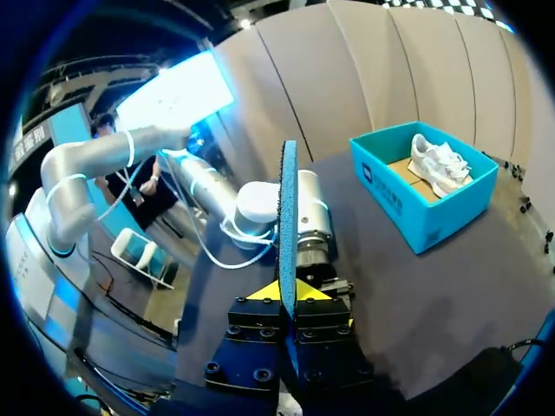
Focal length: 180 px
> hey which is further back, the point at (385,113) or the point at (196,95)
The point at (385,113).
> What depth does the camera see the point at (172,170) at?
About 0.48 m.
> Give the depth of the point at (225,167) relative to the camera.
About 2.06 m.
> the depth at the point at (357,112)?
About 1.42 m.
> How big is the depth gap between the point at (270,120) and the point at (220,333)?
About 1.26 m.
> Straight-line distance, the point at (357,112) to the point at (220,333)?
About 1.80 m.
